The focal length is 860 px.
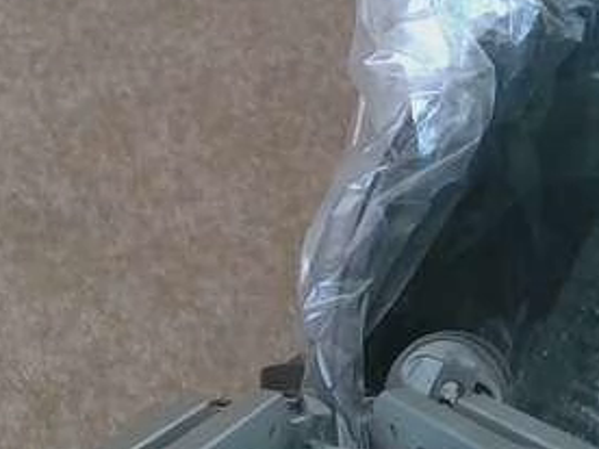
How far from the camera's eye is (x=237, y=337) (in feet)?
1.56

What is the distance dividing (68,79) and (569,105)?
39.8 centimetres

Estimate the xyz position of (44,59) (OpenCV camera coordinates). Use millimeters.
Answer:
(-164, -106, 540)

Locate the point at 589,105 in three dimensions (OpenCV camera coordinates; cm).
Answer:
(6.9, -2.9, 20.6)

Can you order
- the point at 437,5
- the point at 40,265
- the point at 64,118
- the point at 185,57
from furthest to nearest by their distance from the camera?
the point at 185,57 → the point at 64,118 → the point at 40,265 → the point at 437,5

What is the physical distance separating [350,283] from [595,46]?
80 mm

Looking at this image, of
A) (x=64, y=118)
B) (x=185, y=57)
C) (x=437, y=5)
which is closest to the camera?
(x=437, y=5)

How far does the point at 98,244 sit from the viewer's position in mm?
487

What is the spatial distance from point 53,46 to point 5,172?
0.321 ft

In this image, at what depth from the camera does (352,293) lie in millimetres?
174

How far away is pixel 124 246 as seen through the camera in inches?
19.24

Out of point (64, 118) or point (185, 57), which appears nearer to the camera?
point (64, 118)

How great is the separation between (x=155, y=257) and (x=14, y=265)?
0.256ft

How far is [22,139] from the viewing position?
1.675 ft

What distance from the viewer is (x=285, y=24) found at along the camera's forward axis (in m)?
0.58

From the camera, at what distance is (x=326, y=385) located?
0.583 feet

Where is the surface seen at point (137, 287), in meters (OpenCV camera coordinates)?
(-0.091, 0.035, 0.479)

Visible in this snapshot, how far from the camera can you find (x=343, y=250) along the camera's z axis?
174mm

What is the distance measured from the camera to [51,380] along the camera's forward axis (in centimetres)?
44.7

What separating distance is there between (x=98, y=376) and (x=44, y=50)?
22.0cm

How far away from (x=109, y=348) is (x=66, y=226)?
78 millimetres

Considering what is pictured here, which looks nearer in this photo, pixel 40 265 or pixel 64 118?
pixel 40 265
